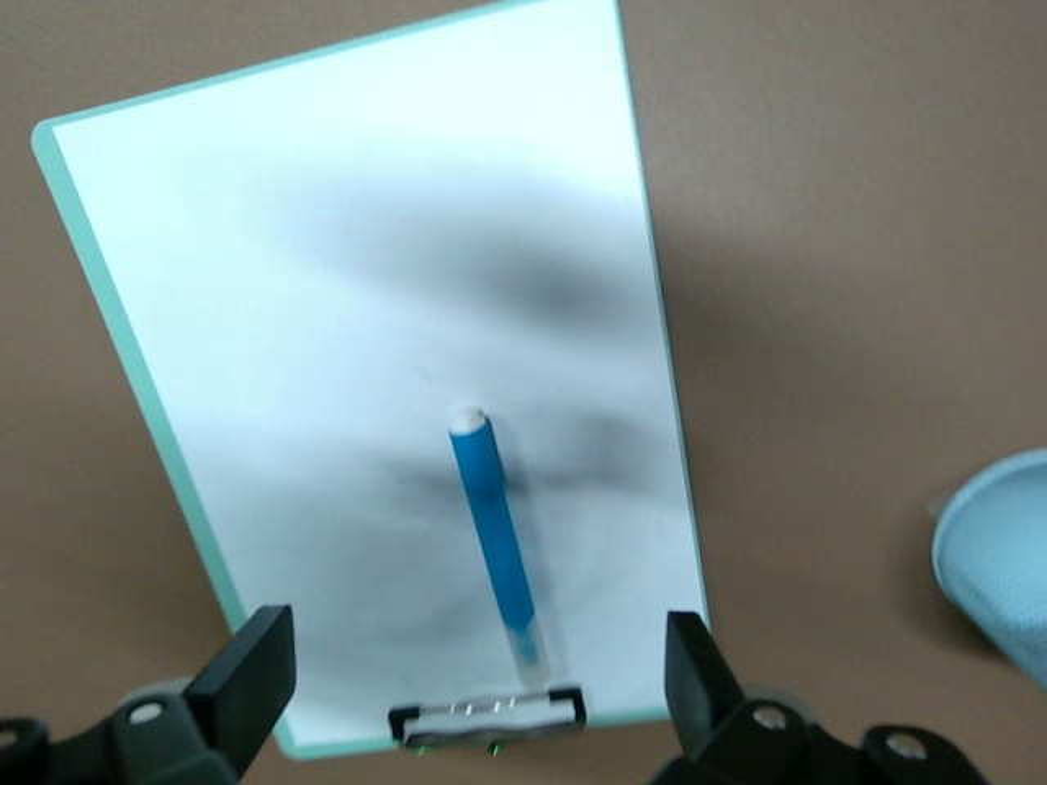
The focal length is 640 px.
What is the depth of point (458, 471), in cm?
26.8
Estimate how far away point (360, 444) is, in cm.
26.7
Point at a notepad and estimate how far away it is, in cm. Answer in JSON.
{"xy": [347, 244], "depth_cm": 24.2}
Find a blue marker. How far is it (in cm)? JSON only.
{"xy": [475, 445], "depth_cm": 25.1}
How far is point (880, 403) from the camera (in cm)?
25.0
